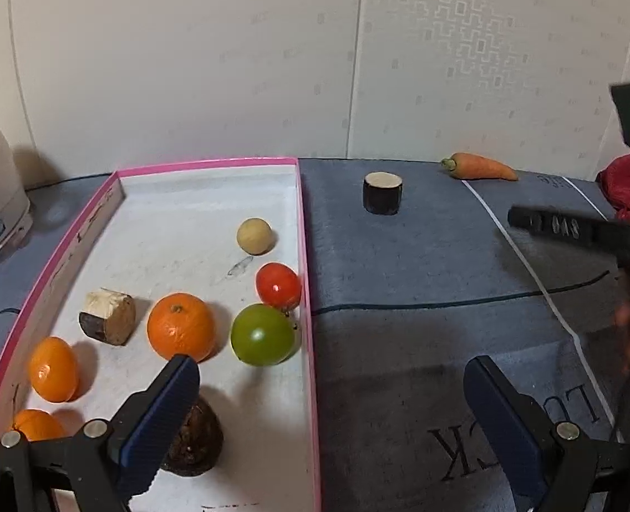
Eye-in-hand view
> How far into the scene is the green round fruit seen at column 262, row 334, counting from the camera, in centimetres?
16.4 centimetres
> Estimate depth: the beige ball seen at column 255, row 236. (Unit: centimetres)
23.5 centimetres
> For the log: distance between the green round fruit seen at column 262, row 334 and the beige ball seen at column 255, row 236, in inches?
3.5 inches
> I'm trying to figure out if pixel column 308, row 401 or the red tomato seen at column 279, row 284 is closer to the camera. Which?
pixel column 308, row 401
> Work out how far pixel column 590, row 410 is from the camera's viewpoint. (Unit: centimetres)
14.7 centimetres
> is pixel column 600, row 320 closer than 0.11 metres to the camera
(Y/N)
N
